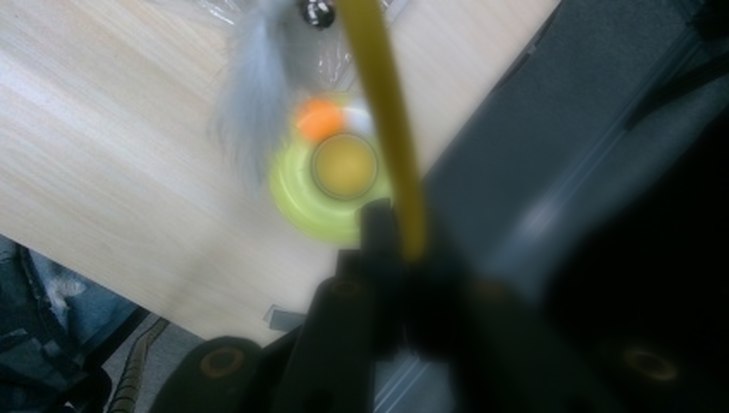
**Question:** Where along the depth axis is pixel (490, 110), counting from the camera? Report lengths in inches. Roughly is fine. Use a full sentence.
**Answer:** Measured from the camera, pixel (490, 110) is 41 inches away.

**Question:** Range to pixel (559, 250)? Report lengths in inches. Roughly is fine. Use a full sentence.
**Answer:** From the viewpoint of this photo, pixel (559, 250) is 47 inches away.

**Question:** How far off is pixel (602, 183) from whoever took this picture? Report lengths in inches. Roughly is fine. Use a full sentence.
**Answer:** From where the picture was taken, pixel (602, 183) is about 46 inches away.

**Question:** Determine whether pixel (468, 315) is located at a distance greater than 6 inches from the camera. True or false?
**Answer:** false

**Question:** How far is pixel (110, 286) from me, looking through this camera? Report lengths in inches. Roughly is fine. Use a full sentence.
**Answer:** In camera coordinates, pixel (110, 286) has a depth of 13 inches.

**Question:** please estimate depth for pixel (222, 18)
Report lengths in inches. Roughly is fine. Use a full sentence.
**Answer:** In this image, the depth of pixel (222, 18) is roughly 12 inches.

